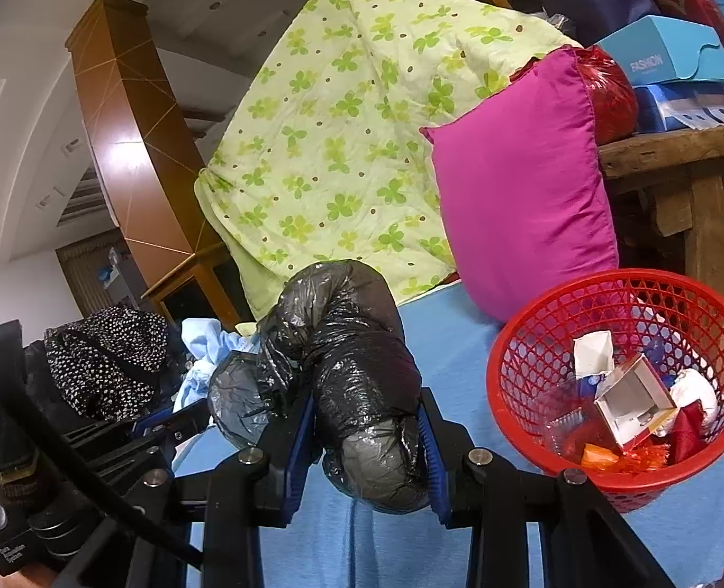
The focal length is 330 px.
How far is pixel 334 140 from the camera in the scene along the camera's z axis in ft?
3.589

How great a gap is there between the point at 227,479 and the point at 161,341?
1.236 m

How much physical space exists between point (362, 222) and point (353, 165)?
21.5 cm

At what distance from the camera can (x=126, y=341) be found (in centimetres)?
95.3

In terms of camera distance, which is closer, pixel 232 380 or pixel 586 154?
pixel 232 380

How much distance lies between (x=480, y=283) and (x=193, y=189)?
129.8cm

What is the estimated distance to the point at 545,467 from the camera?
146mm

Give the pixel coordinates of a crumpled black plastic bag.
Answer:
(351, 358)

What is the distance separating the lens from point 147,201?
3.680 ft

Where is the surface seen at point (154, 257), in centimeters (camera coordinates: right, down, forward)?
(-90.5, -17.0, 120.9)

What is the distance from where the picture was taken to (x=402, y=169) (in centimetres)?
105.5

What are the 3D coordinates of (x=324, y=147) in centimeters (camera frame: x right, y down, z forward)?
(-13.8, -54.2, 111.0)

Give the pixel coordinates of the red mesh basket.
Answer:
[531,353]

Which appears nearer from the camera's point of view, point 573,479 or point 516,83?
point 573,479

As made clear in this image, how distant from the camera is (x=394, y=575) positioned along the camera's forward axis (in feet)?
0.734

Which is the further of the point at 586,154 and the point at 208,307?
the point at 208,307

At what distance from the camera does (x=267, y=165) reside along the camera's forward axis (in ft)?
3.883

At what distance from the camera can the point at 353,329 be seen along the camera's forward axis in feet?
0.398

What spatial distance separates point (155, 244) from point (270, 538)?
1.276 metres
